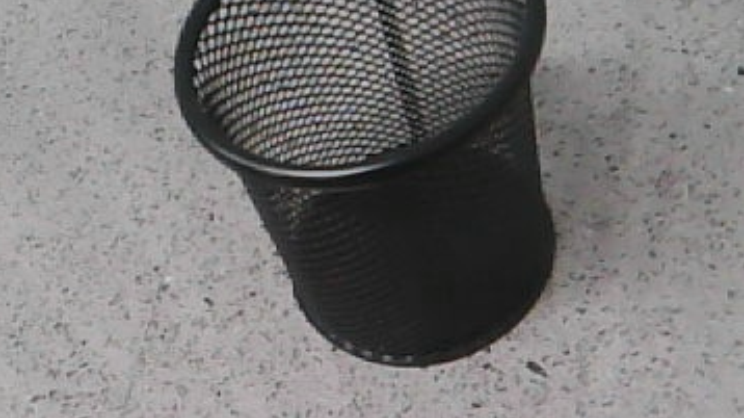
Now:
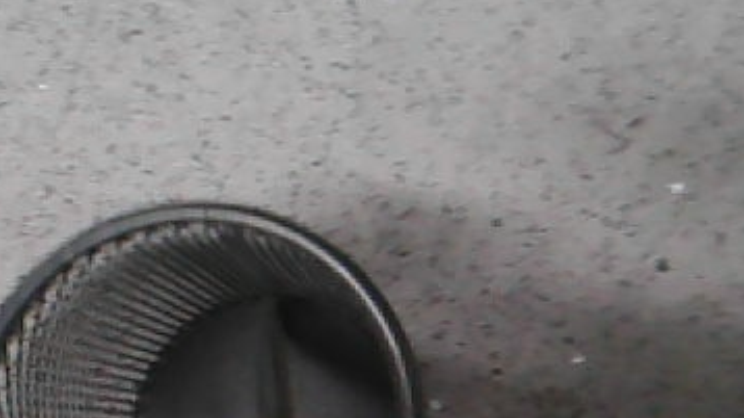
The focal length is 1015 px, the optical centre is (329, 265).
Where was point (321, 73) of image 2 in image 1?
hidden
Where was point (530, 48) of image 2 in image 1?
out of view
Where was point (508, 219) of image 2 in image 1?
[604, 66]
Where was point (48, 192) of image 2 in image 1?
hidden
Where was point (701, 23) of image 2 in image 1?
out of view
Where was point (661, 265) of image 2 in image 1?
out of view
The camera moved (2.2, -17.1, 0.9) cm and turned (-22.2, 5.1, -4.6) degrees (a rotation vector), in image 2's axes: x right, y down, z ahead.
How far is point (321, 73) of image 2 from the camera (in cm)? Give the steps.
Match in image 1: hidden, so can't triangulate
Depth by eye: about 30.3 cm
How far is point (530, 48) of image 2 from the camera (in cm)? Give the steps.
Match in image 1: out of view, so can't triangulate
Depth by eye: about 29.6 cm
